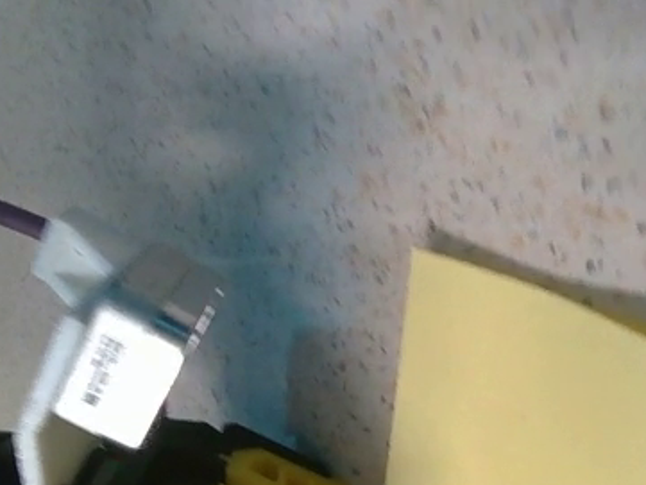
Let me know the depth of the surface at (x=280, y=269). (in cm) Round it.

24

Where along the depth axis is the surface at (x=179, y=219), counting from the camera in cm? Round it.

28

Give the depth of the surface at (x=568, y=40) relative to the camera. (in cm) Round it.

15

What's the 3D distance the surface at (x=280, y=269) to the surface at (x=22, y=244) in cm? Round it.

28

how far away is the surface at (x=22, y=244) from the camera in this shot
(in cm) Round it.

45

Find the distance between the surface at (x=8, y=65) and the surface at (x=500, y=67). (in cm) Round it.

34

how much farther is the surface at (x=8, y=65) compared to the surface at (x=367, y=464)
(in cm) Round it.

19

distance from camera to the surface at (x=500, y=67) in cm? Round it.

16

